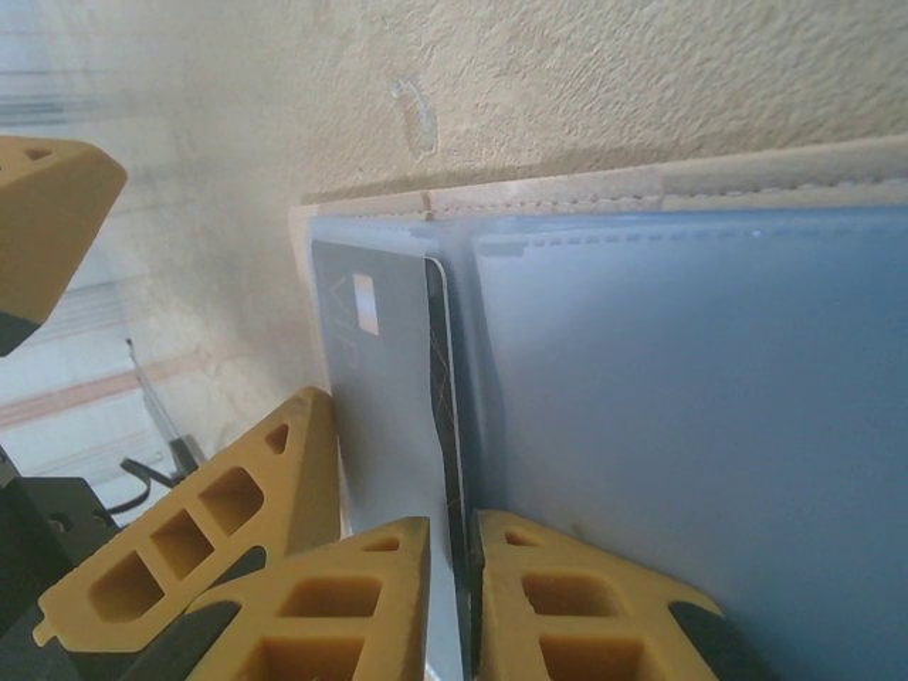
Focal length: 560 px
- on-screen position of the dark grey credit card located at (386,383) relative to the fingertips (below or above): above
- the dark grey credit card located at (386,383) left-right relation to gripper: left
